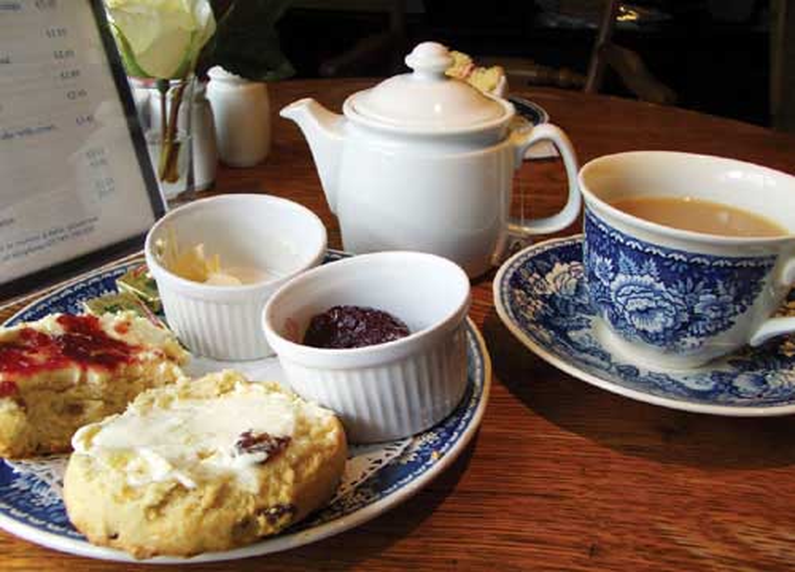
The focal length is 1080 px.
How far does the white ceramic teapot extend at its longest? I need it in mm. Just the number. 159
Please tell me how long the teapot lid is. I need it in mm. Just the number. 77
what is distance of the teapot lid to the camera
I need it in mm. Just the number. 546
Figure out whether the clear glass vase or the white ceramic teapot is nearer the camera. white ceramic teapot
